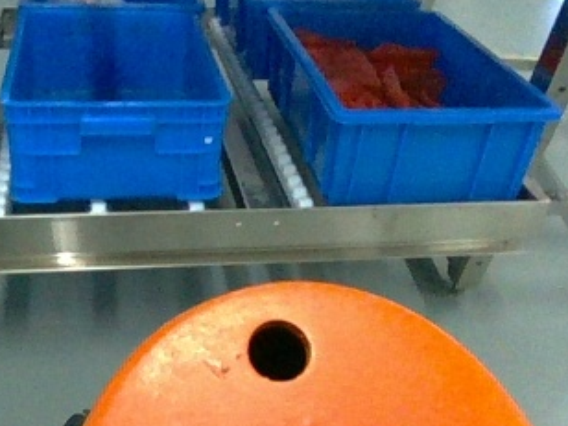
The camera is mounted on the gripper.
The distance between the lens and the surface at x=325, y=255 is 1.17 metres.
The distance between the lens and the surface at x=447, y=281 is 1.60 metres.
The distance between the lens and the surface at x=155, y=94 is 1.43 metres.
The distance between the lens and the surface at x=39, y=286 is 1.39 metres.
